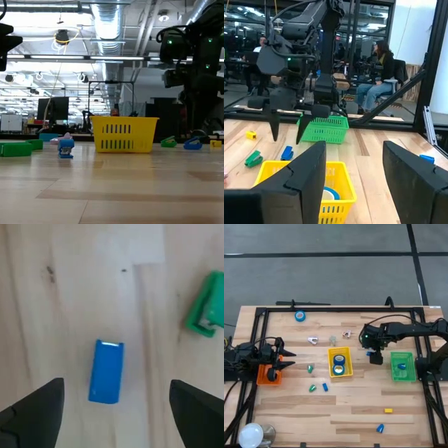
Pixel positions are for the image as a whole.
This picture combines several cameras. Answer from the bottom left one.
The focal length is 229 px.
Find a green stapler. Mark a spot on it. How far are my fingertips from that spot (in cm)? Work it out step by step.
Where the fingertips would meet: pixel (118, 388), depth ≈ 10.9 cm
Green stapler: pixel (214, 304), depth ≈ 12.4 cm
Ahead = object depth - fingertip depth = 12.4 - 10.9 = 1.5 cm
Right of the fingertips ≈ 5.4 cm
Down from the fingertips ≈ -4.3 cm
Total distance = sqrt(ahead^2 + right^2 + down^2) = sqrt(1.5^2 + 5.4^2 + (-4.3)^2) = 7.1 cm
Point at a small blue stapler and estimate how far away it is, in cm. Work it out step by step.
Location: (106, 370)
Edge pixels: (103, 403), (110, 342)
Size in the image = sqrt((110 - 103)^2 + (403 - 342)^2) = 61 px
Physical size ≈ 3.6 cm
Depth = focal length * physical size / size in the image = 229 * 3.6 / 61 = 13.5 cm
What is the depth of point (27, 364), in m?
0.149
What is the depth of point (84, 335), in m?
0.147
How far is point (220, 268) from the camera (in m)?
0.141
